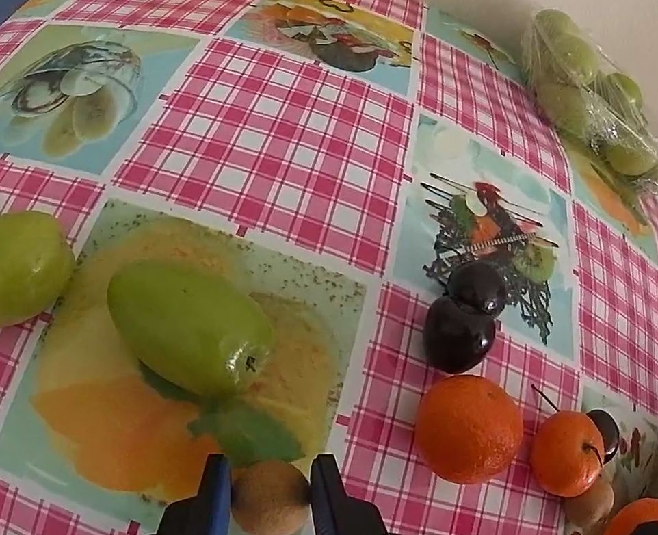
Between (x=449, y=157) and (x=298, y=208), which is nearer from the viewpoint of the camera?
(x=298, y=208)

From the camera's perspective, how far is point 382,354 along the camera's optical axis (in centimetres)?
16.3

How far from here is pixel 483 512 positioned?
0.146m

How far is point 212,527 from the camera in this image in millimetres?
74

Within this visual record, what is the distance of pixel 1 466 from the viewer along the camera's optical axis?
0.325 ft

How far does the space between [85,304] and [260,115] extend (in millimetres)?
124

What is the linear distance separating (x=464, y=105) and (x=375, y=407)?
0.210 metres

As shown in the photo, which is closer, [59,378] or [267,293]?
[59,378]

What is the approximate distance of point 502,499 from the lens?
0.151 meters

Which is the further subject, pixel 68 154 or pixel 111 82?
pixel 111 82

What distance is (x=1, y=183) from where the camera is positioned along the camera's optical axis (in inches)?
5.78

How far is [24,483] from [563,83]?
1.294 feet

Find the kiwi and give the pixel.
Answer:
(270, 499)

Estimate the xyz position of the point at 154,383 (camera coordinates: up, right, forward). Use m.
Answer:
(-0.039, -0.060, 0.131)

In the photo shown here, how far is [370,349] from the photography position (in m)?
0.162

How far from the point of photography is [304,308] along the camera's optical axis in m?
0.161

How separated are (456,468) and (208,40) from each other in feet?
0.828

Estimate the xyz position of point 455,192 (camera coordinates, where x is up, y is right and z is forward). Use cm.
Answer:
(4.2, 6.8, 21.8)
